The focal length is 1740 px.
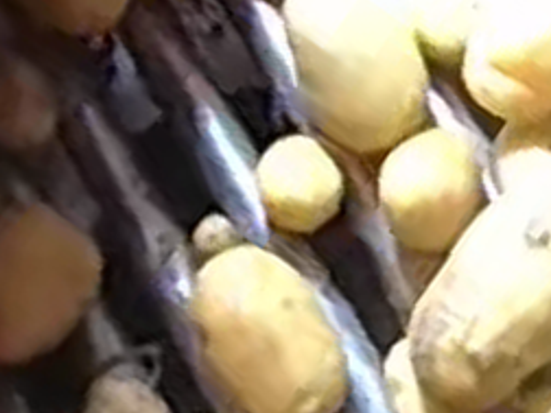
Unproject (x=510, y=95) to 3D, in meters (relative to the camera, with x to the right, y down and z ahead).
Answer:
(0.066, -0.031, 0.486)

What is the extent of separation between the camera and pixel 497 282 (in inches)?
18.00

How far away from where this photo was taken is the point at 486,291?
0.46m

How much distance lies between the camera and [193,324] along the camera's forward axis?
1.600ft

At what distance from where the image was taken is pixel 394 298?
502mm

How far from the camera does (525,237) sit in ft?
1.51

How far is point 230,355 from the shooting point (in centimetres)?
47.9

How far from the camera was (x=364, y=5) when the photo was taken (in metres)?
0.50

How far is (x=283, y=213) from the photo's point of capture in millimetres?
500

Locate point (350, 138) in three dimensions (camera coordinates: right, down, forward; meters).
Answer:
(0.022, -0.019, 0.499)

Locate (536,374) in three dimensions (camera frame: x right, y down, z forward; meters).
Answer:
(0.074, 0.047, 0.484)

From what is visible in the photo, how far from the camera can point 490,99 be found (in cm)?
48.7
